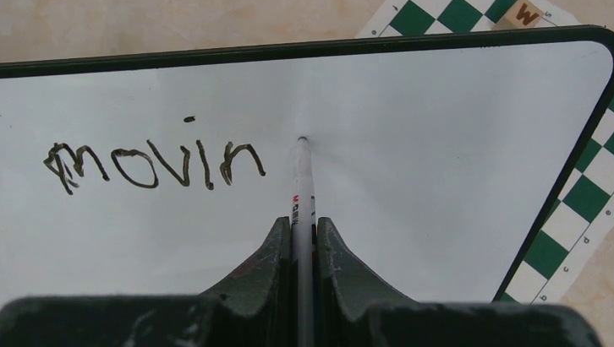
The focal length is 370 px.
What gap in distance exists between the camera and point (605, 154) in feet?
1.232

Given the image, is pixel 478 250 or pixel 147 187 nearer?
pixel 147 187

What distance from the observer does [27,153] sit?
0.614 ft

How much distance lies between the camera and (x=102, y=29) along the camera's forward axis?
1.340 feet

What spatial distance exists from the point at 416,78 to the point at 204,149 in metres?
0.108

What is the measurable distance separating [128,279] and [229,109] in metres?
0.167

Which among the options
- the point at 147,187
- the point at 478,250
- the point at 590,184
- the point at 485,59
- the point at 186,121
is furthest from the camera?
the point at 590,184

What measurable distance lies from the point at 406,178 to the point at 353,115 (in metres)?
0.053

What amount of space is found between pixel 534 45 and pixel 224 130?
0.467 ft

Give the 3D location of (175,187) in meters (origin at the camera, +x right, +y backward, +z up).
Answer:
(-0.072, -0.203, -0.008)

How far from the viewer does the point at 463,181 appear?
202 mm

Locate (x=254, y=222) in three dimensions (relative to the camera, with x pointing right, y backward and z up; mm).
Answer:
(-31, -223, -30)

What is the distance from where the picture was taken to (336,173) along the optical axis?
196 mm

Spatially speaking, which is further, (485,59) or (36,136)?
(36,136)

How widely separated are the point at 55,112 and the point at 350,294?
0.554 ft

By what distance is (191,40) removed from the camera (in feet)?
1.324

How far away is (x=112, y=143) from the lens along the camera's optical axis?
0.602 feet

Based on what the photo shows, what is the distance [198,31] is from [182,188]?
26.4cm

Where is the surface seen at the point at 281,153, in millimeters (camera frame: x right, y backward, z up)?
(-13, -187, 10)

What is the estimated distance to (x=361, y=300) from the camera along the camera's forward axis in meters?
0.068

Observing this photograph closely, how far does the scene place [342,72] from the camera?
15.7 cm

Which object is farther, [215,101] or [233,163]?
[233,163]

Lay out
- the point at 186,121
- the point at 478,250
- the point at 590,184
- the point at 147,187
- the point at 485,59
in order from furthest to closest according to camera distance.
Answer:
1. the point at 590,184
2. the point at 478,250
3. the point at 147,187
4. the point at 186,121
5. the point at 485,59
